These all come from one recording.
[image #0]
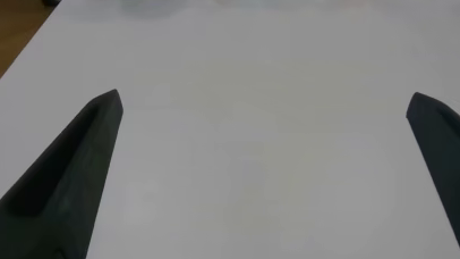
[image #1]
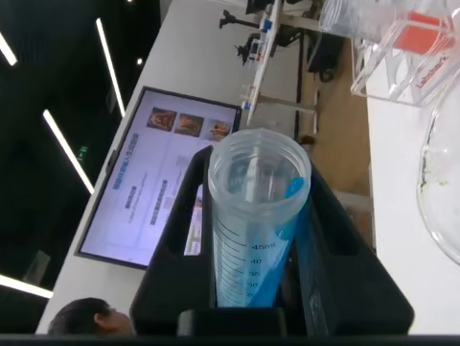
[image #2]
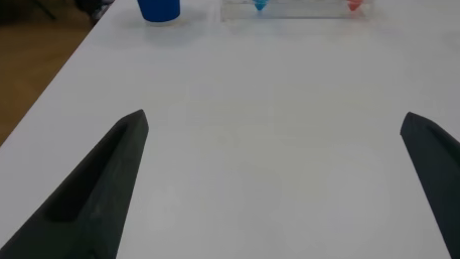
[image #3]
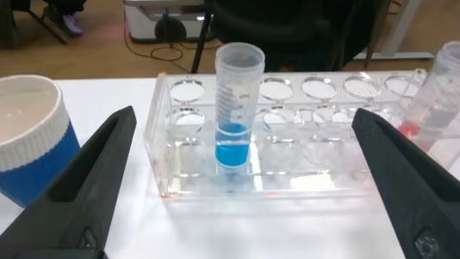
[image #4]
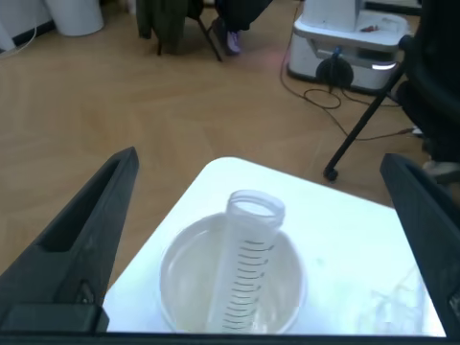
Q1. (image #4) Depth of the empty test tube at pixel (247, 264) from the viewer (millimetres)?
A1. 164mm

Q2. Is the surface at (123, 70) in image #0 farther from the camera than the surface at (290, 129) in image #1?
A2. no

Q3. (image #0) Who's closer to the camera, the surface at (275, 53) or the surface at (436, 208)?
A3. the surface at (436, 208)

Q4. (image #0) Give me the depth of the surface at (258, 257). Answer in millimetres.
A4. 235mm

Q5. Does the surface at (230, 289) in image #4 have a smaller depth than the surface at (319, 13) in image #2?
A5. yes

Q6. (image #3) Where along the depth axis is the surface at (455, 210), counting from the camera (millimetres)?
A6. 77mm

